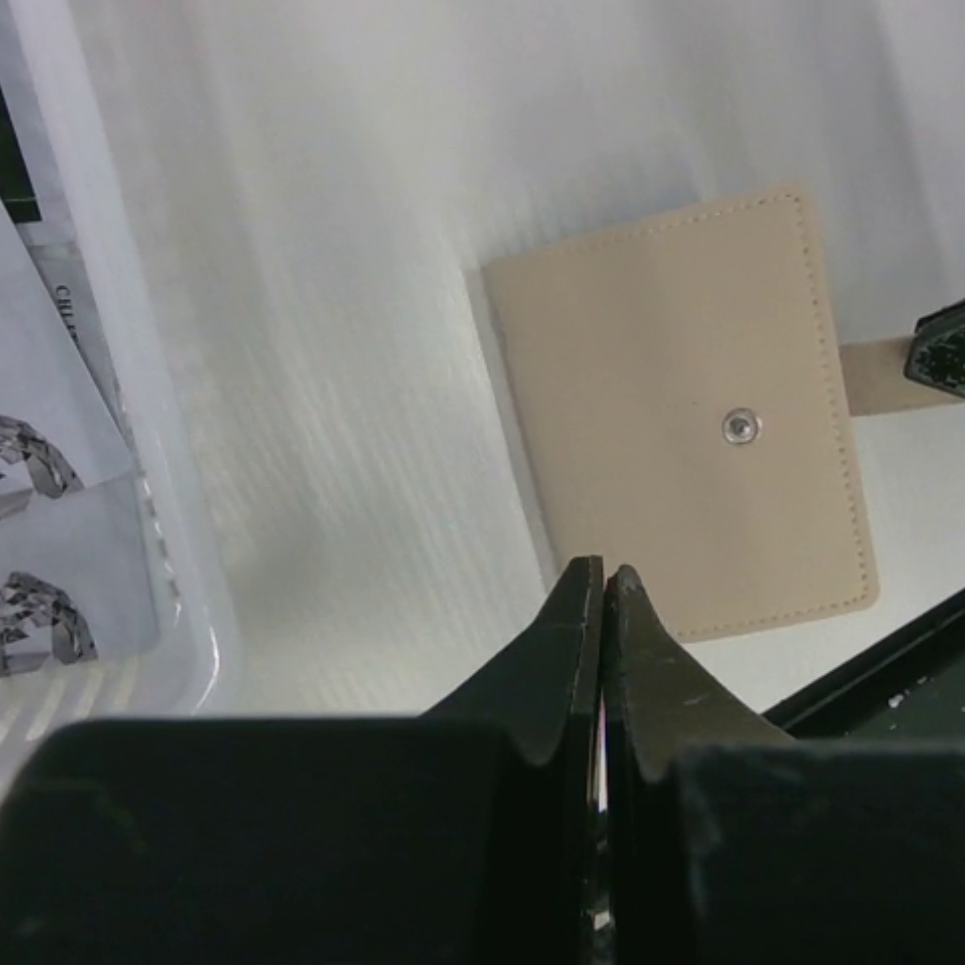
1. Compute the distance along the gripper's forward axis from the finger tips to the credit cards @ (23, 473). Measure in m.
Approximately 0.022 meters
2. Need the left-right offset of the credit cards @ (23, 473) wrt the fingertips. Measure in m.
0.119 meters left
